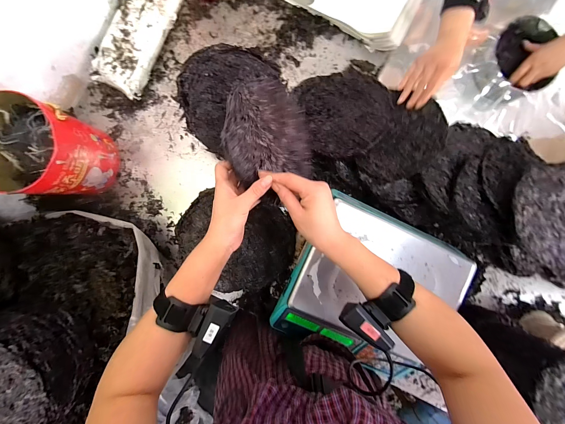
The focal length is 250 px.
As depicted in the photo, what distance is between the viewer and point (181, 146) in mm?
610

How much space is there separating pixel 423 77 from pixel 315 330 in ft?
1.898

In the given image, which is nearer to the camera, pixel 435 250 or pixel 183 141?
pixel 435 250

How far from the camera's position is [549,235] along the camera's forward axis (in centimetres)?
45.6

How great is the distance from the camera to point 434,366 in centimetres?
29.5

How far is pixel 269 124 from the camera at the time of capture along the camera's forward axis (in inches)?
15.36

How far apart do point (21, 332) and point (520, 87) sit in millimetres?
1114

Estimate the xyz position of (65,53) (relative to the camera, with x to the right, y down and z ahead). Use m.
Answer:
(-0.459, -0.335, 0.520)

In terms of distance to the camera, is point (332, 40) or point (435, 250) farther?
point (332, 40)

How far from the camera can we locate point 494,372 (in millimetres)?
271

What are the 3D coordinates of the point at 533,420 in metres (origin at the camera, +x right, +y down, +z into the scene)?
(0.243, 0.202, 0.238)

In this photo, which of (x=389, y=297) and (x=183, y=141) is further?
(x=183, y=141)

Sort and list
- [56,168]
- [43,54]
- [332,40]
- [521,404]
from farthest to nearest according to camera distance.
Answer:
[332,40] → [43,54] → [56,168] → [521,404]

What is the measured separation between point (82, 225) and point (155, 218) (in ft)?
0.467

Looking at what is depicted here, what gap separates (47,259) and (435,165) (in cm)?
84.2

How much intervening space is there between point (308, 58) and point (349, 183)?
340 mm

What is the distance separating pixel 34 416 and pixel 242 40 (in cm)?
78.9

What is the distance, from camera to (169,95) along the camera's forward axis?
1.986 feet

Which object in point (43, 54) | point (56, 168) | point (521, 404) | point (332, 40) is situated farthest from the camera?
point (332, 40)

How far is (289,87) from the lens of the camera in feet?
2.060

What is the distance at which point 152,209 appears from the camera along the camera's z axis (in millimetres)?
608

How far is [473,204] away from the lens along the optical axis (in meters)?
0.505

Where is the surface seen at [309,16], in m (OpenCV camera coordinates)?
(0.069, -0.495, 0.624)
